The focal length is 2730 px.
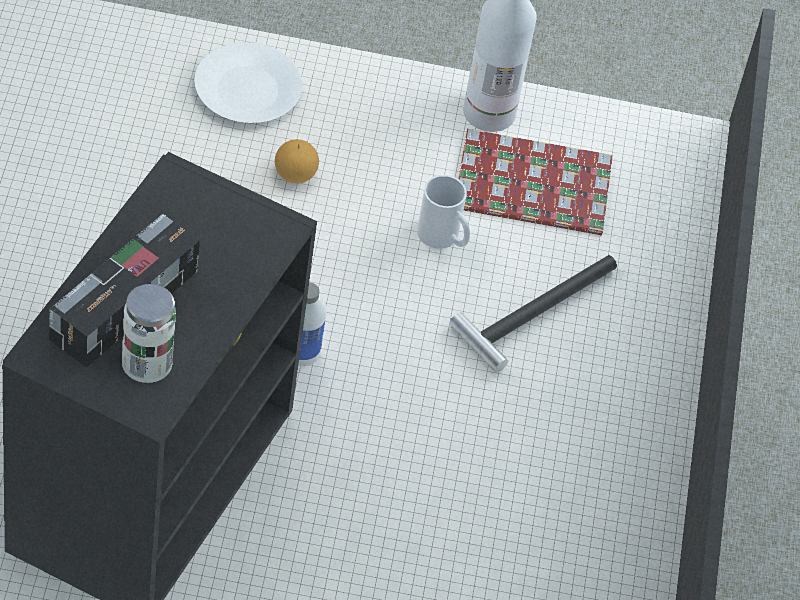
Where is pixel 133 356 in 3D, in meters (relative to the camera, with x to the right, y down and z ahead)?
(-0.342, 0.072, 3.498)

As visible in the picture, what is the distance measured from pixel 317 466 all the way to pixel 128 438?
572 mm

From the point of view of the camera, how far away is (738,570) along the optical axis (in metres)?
4.81

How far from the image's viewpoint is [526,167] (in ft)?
14.52

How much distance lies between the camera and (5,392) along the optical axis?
140.90 inches

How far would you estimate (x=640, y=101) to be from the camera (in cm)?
546.7

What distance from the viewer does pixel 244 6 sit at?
5510mm

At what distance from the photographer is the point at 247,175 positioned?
4364mm

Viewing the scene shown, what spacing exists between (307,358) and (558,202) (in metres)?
0.53

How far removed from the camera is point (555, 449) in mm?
4101

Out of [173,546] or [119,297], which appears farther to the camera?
[173,546]

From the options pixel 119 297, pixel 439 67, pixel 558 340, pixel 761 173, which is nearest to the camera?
pixel 119 297

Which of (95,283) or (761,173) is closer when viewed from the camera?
(95,283)

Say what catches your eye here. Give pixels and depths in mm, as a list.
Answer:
- book (535, 181): 4408 mm
- jar (148, 333): 3451 mm

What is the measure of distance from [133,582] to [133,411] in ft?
1.19

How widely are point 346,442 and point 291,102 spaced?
2.168 feet

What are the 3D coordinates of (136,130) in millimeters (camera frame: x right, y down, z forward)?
(-425, -273, 4397)

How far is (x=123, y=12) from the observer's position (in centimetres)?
455.1
